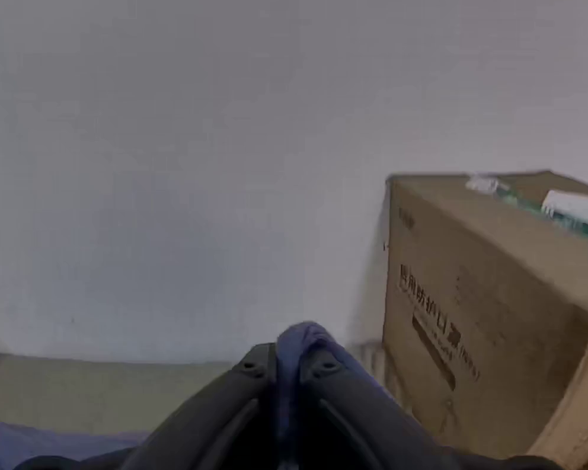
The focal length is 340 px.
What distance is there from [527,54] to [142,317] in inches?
52.34

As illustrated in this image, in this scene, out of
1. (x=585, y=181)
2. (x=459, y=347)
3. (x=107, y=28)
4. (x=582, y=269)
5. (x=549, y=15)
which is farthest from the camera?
(x=585, y=181)

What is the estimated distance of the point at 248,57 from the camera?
0.671 m

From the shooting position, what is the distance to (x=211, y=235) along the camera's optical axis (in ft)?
2.640

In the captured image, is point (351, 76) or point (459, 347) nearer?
point (459, 347)

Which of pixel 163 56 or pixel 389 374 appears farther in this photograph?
pixel 389 374

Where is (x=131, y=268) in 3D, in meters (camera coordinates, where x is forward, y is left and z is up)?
(0.809, 0.422, -0.093)

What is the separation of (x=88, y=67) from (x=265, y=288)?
70.9 centimetres

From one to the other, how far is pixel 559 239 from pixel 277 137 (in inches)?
23.50

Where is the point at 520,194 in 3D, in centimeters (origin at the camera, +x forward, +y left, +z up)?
(62.9, -49.7, 8.0)

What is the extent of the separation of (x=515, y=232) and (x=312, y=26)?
593mm

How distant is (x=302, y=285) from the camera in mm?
883

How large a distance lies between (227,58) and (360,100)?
31.9 centimetres

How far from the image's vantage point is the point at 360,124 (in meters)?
0.752

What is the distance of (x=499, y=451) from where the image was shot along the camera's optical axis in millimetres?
349

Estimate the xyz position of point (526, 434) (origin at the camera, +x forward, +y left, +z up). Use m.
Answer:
(0.302, -0.282, -0.249)

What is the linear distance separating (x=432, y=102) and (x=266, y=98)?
0.413 meters

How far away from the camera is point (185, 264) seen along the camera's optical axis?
2.697 feet

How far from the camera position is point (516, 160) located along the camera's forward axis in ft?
2.733

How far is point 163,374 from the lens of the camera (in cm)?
87.5

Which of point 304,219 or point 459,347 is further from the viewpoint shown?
point 304,219

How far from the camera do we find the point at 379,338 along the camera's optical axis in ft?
3.192

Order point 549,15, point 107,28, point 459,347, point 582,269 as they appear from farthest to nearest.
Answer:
1. point 549,15
2. point 107,28
3. point 459,347
4. point 582,269
